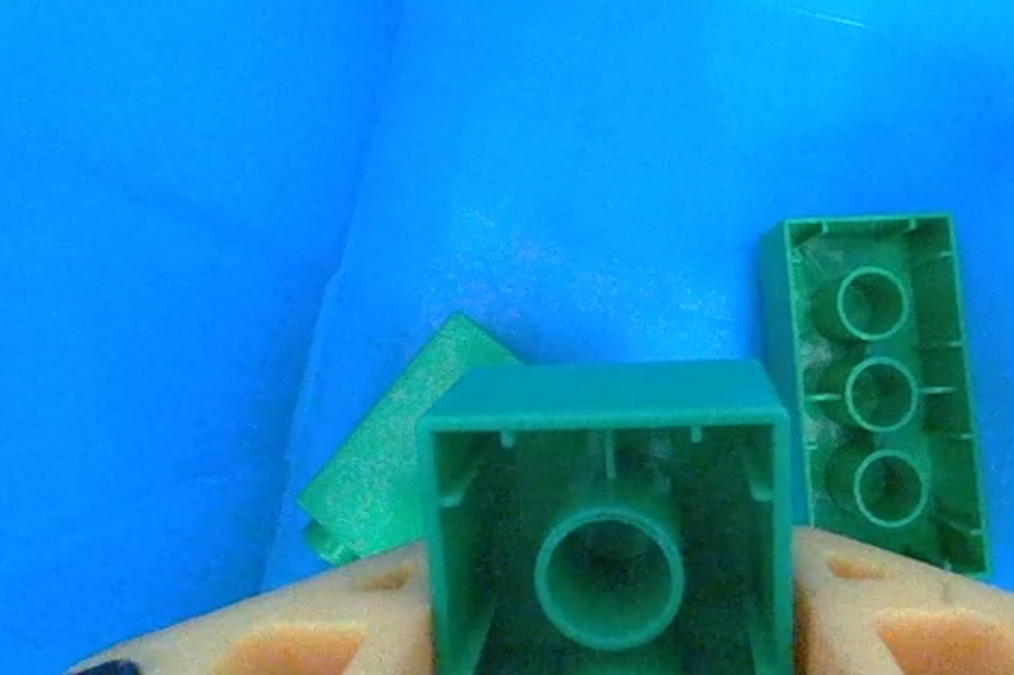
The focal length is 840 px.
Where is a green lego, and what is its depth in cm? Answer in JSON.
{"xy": [606, 506], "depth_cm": 7.7}
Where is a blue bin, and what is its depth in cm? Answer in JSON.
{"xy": [331, 44], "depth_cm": 13.8}
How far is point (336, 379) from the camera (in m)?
0.162
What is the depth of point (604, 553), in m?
0.091
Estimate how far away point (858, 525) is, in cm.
15.2
